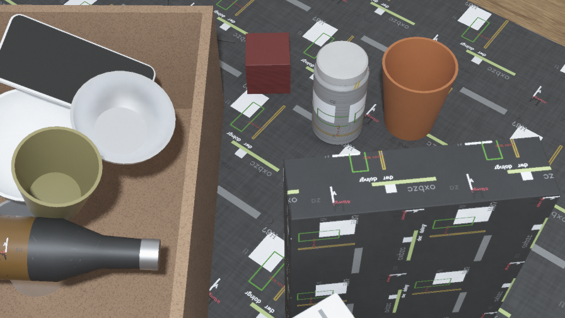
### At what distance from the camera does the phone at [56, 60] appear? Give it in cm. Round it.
79

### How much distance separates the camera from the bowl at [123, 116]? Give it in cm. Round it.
80

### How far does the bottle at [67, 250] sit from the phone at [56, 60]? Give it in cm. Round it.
21

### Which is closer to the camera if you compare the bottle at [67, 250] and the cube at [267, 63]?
bottle

